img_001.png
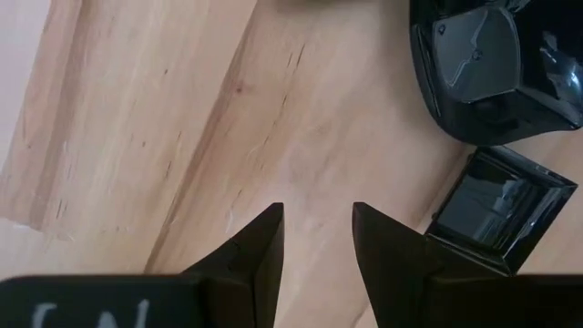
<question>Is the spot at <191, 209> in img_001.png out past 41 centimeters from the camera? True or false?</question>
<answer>False</answer>
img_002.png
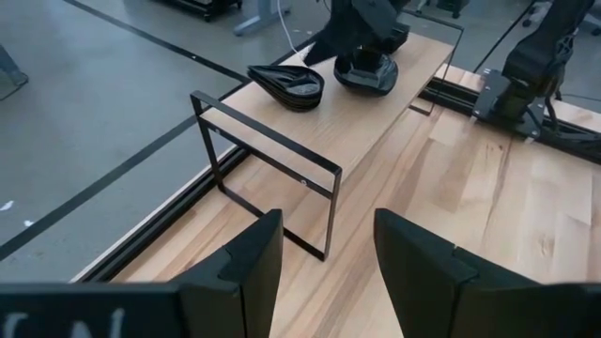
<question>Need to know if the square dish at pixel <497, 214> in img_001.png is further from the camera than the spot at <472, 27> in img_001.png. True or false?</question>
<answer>True</answer>
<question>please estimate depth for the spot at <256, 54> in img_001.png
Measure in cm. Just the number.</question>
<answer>15.5</answer>
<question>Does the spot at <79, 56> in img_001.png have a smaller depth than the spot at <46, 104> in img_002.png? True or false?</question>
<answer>True</answer>
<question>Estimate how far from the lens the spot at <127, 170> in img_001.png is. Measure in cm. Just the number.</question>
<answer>16.7</answer>
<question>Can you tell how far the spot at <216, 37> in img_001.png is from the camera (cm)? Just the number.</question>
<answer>15.2</answer>
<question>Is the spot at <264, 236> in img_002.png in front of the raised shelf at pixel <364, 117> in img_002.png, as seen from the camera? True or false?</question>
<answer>True</answer>
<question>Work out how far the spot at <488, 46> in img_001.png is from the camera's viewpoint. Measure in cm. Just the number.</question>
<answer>13.8</answer>
